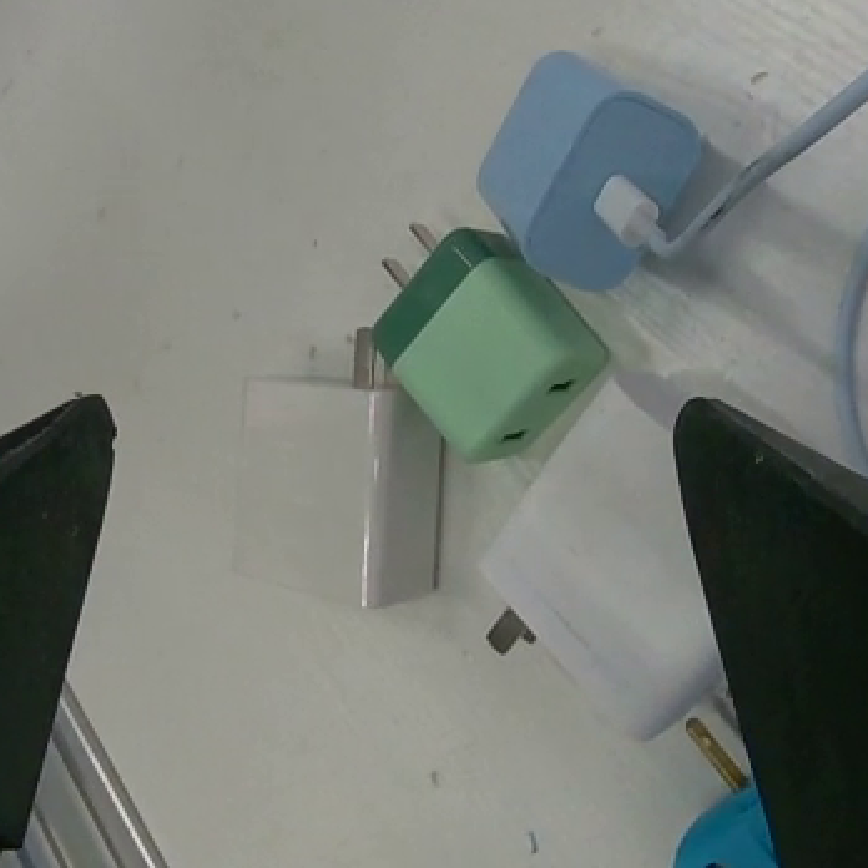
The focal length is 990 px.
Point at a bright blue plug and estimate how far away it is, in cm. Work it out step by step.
Pixel: (577, 128)
Opposite edges: (532, 265), (630, 91)
Size in the image = sqrt((630 - 532)**2 + (265 - 91)**2) = 200 px
Actual size ~ 4.1 cm
Distance from the camera = focal length * actual size / size in the image = 990 * 4.1 / 200 = 20.3 cm
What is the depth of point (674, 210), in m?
0.231
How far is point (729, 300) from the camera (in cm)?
22.3
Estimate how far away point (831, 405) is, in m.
0.208
